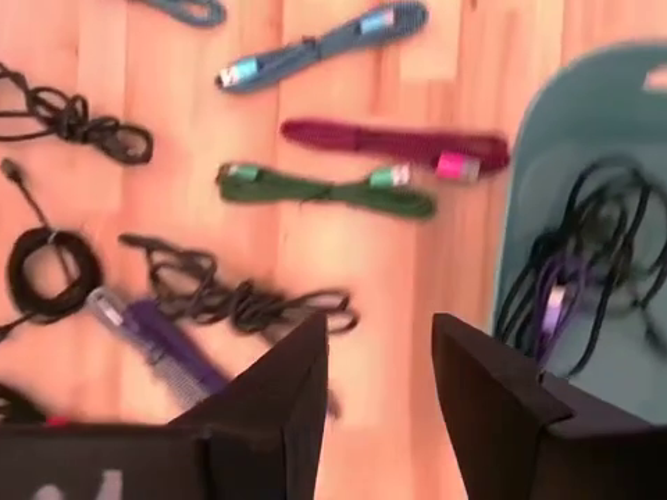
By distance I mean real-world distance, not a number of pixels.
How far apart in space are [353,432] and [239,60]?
0.999ft

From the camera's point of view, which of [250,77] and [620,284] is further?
[250,77]

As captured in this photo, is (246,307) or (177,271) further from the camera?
(177,271)

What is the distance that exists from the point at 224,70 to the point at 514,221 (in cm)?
25.2

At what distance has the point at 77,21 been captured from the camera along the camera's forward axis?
0.393 meters

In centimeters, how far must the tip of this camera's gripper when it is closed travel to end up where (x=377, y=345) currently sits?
24.3

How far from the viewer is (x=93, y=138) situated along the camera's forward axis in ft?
1.208

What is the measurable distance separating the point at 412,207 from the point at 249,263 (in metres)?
0.136

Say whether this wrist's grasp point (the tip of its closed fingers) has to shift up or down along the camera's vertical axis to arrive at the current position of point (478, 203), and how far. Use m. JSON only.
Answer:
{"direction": "up", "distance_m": 0.053}

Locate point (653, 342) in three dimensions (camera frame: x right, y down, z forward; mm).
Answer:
(219, 63, 300)

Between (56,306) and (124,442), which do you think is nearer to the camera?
(124,442)

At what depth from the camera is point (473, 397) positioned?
0.263 ft

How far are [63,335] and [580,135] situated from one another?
17.68 inches

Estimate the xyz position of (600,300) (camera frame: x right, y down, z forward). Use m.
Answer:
(0.179, 0.034, 0.295)

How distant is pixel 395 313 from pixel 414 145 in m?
0.126

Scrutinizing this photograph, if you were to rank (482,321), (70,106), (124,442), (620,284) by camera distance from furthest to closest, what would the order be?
(70,106), (482,321), (620,284), (124,442)

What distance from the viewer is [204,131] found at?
1.215ft

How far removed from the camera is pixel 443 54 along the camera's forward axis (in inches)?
12.99

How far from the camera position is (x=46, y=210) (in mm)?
404

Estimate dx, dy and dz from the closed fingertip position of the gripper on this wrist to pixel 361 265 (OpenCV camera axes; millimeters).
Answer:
(9, -7, 237)

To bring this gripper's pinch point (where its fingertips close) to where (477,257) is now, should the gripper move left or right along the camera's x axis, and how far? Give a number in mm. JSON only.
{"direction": "right", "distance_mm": 93}

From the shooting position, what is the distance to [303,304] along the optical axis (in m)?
0.351

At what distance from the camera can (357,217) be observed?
346 millimetres

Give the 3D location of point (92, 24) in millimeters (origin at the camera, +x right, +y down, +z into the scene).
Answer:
(-207, -194, 389)

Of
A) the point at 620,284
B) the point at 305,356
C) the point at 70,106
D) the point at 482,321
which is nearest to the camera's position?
the point at 305,356

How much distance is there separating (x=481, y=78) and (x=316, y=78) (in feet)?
0.407

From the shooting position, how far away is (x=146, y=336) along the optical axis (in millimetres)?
371
